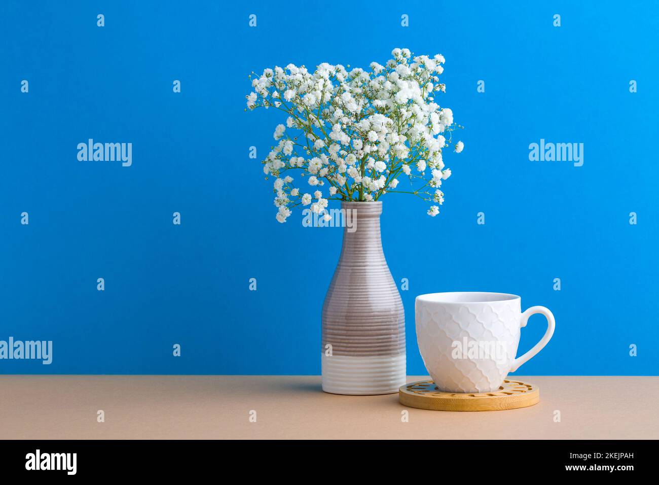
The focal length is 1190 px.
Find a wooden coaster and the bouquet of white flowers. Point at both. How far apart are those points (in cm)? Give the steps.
Wooden coaster: pixel (469, 401), depth ≈ 87.3 cm
Bouquet of white flowers: pixel (357, 132), depth ≈ 92.2 cm
Difference in the image plane ≈ 21.7 cm
Depth difference = 92.2 - 87.3 = 4.9 cm
Straight-line distance = √(difference in the image plane² + depth difference²) = √(21.7² + 4.9²) = 22.2 cm
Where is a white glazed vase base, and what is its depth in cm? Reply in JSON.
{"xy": [363, 374], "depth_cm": 93.2}
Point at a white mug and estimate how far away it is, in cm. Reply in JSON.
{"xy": [474, 338], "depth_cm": 87.3}
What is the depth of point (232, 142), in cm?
104.5
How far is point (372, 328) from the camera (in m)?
0.931
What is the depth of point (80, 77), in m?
1.047
